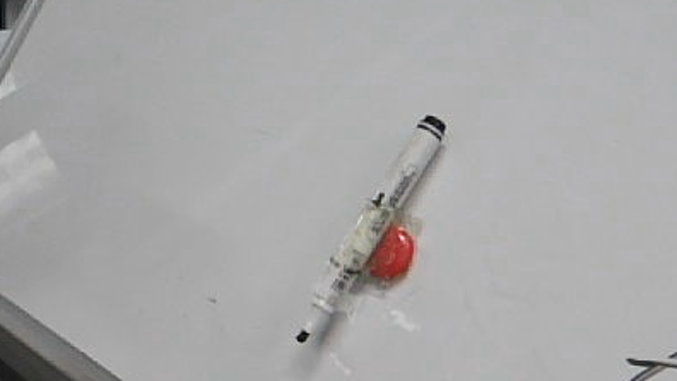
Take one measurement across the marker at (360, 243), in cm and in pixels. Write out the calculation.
Physical size ≈ 14.0 cm
Endpoints: (297, 341), (440, 120)
Size in the image = sqrt((440 - 297)^2 + (341 - 120)^2) = 263 px
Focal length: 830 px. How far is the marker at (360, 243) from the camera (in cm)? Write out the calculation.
Distance = focal length * physical size / size in the image = 830 * 14.0 / 263 = 44.2 cm
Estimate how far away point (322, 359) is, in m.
0.451
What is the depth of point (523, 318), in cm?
39.8
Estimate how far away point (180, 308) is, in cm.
51.6
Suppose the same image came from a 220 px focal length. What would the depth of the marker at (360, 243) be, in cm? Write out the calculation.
Distance = focal length * physical size / size in the image = 220 * 14.0 / 263 = 11.7 cm
